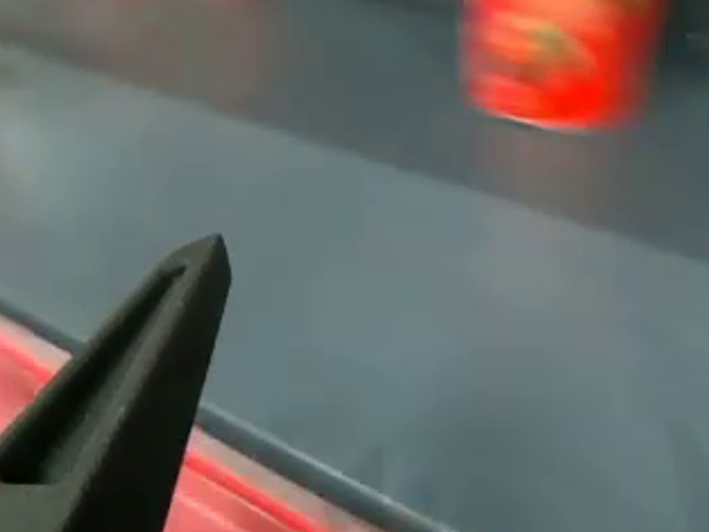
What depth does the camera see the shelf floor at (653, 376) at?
0.216 meters
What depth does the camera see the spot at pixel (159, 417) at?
0.096 meters
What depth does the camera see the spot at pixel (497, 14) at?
0.325 meters
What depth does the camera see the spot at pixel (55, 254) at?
0.309 meters
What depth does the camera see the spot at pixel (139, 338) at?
0.101 meters
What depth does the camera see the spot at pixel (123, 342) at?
0.099 meters
